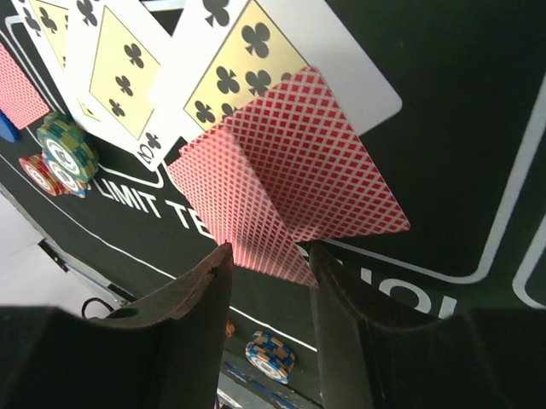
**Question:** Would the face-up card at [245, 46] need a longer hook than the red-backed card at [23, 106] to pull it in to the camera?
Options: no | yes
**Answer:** no

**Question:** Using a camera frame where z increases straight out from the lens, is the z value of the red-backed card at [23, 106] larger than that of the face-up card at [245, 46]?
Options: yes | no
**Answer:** yes

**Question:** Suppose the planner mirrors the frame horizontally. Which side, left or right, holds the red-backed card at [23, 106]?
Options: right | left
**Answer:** right

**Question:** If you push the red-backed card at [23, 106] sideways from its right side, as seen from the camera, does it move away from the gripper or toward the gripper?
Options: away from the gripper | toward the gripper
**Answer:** away from the gripper

